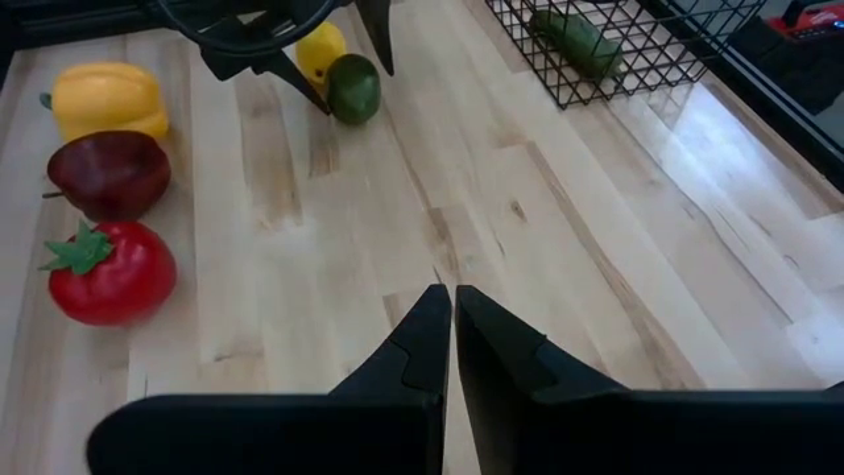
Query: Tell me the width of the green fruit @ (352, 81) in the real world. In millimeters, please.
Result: 47 millimetres.
